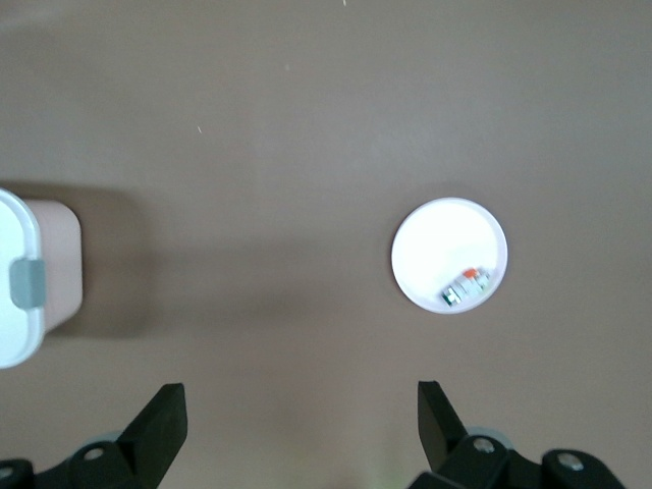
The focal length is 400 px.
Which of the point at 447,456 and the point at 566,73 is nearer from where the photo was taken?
the point at 447,456

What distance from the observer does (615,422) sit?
0.685 m

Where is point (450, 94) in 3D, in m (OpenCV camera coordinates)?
(0.190, -0.236, 0.608)

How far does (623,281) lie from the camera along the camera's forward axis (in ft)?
2.129

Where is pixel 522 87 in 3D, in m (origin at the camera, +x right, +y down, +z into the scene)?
(0.301, -0.247, 0.606)

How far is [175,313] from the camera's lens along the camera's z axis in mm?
660

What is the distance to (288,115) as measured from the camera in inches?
24.17

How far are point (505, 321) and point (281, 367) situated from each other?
38.7 centimetres

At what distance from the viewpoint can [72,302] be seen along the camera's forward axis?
61.6 cm

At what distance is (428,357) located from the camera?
0.669 metres

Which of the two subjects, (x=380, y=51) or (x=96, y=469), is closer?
(x=96, y=469)

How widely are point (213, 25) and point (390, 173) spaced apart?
0.353m

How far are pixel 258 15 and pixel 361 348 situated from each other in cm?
55.3

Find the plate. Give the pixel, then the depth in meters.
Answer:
[448, 256], 0.641 meters

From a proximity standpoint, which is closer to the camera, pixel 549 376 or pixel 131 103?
pixel 131 103

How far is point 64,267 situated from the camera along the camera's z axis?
58.5 cm

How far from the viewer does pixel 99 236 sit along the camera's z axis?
2.107 feet

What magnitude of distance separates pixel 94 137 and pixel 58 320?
0.946ft
